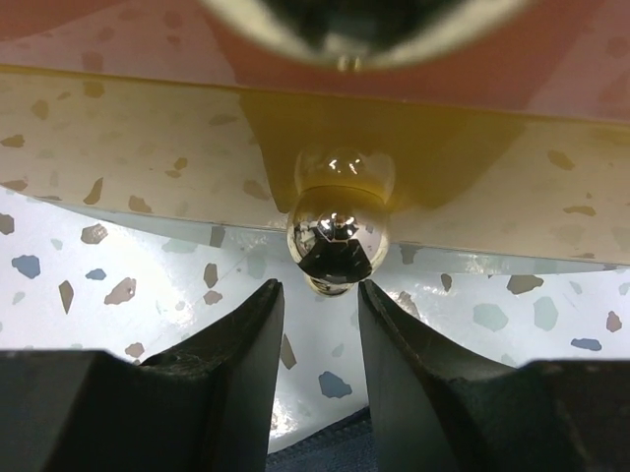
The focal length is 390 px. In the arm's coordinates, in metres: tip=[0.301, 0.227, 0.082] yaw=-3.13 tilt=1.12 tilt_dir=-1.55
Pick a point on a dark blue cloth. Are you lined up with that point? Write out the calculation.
Dark blue cloth: at (342, 447)
Going straight down, the gripper lands at: (319, 288)
Offset right in the image ≈ 0.009 m
Offset up in the image ≈ -0.071 m
Image right, in the arm's axes = (cos(yaw), sin(yaw)) = (cos(-3.13), sin(-3.13)) = (-1.000, -0.012)
Image up, in the arm's axes = (-sin(yaw), cos(yaw)) = (0.012, -1.000)
Move = offset right × image right + offset up × image up = 0.009 × (-1.000, -0.012) + (-0.071) × (0.012, -1.000) = (-0.010, 0.071) m
Target = tip + move = (0.301, 0.227) + (-0.010, 0.071) = (0.291, 0.298) m
Length of the move = √((-0.010)² + 0.071²) = 0.072 m
Lined up (within 0.02 m)? 0.072 ≥ 0.02, so no
